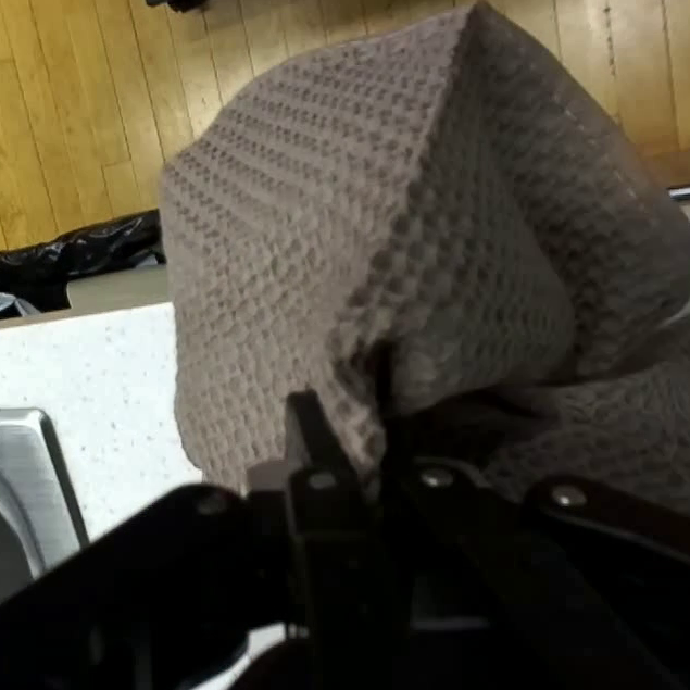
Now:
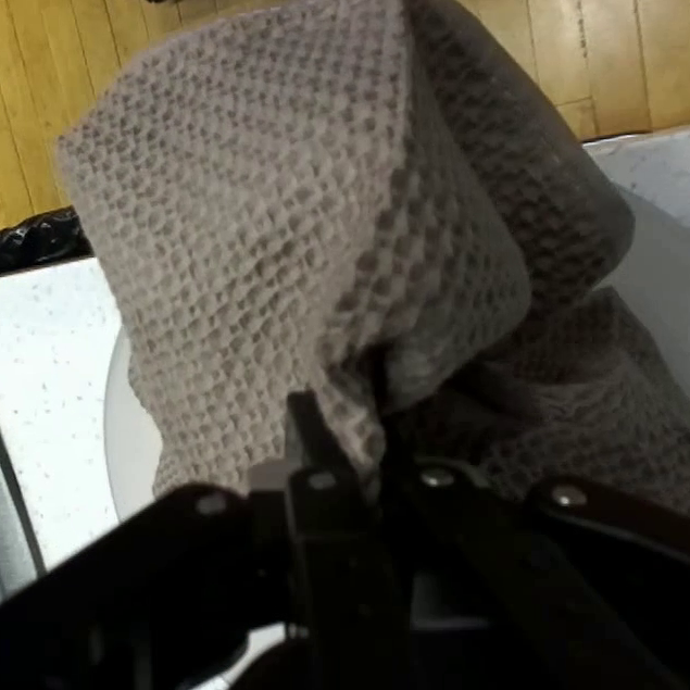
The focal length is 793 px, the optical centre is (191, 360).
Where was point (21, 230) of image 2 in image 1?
[56, 246]
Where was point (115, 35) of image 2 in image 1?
[140, 43]
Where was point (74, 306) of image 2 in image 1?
[147, 349]
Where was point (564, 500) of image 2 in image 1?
on the gripper
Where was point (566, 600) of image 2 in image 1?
on the gripper
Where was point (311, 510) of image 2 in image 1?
on the gripper
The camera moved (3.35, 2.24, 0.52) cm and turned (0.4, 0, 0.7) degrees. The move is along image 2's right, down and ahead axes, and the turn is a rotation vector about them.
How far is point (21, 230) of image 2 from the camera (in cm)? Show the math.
In image 1: (56, 246)
Lens distortion: small
Corrected for the turn = (56, 246) rotated by (-0.4, 0, -0.7) degrees = (55, 253)
Parallax in x = 55 - 21 = 34 px
Pixels from centre = 55 - 191 = -136 px
Depth = (focal length * move right - pixels from centre * move ahead) / parallax = (793 * 3.35 - (-136) * 0.52) / 34 = (2656.55 - (-70.72)) / 34 = 2727.27 / 34 = 80.2 cm
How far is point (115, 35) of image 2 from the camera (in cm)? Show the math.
In image 1: (140, 43)
Lens distortion: small
Corrected for the turn = (140, 43) rotated by (-0.4, 0, -0.7) degrees = (136, 50)
Parallax in x = 136 - 115 = 21 px
Pixels from centre = 136 - 191 = -55 px
Depth = (focal length * move right - pixels from centre * move ahead) / parallax = (793 * 3.35 - (-55) * 0.52) / 21 = (2656.55 - (-28.6)) / 21 = 2685.15 / 21 = 127.9 cm
